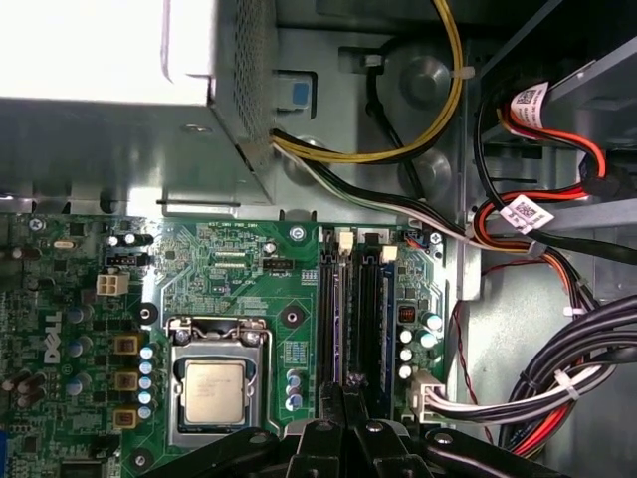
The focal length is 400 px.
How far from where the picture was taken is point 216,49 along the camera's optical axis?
66mm

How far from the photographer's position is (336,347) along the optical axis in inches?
7.92

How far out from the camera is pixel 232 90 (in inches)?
3.19

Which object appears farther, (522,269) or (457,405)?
(522,269)

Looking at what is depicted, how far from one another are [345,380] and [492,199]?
4.41 inches

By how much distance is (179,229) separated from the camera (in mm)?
203

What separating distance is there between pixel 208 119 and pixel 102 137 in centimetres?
3.2

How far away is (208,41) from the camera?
0.211 feet

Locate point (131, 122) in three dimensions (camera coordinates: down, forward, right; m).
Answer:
(-0.023, 0.075, -0.036)

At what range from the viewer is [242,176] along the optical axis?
0.427 ft

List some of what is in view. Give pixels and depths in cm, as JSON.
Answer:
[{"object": "processor socket", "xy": [214, 383], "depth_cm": 19.7}, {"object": "green motherboard", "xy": [230, 275], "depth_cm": 20.4}]

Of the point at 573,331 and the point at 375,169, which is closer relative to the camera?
the point at 573,331

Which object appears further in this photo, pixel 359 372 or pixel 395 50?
pixel 395 50

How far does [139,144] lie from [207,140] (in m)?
0.018

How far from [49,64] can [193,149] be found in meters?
0.035

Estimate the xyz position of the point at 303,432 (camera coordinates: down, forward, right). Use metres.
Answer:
(0.050, 0.104, -0.004)

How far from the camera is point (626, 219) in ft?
0.356

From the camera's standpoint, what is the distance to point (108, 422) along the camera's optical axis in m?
0.200
